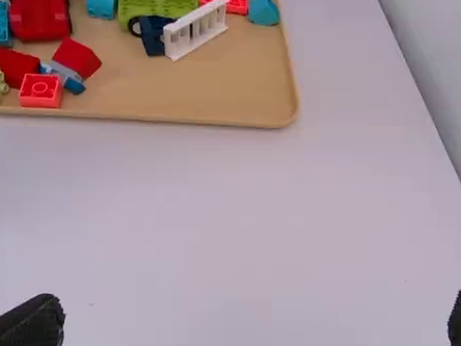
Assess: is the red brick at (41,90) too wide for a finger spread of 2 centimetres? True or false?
true

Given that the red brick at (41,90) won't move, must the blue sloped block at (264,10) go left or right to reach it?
left

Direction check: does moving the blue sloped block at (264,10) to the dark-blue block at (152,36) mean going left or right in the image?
left

